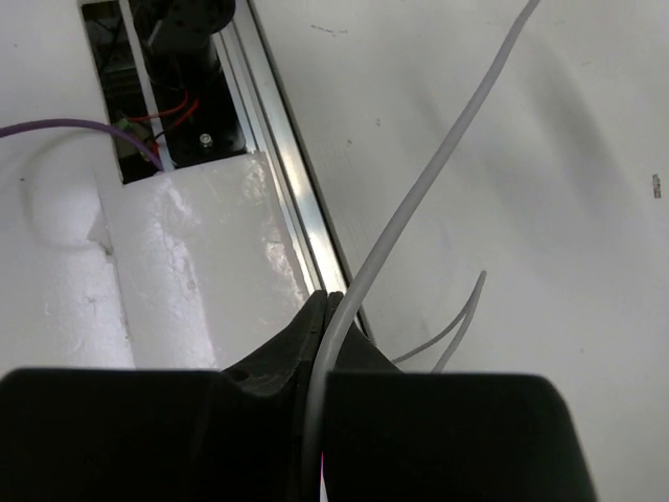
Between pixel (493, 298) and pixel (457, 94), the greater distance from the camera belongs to pixel (457, 94).
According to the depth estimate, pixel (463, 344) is 14.9 inches from the camera.
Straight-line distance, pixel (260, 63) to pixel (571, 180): 14.2 inches.
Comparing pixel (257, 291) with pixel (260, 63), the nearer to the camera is pixel (257, 291).
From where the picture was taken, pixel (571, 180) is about 17.8 inches away.
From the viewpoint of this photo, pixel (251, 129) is 15.9 inches away.
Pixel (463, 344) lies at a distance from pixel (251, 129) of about 11.4 inches.
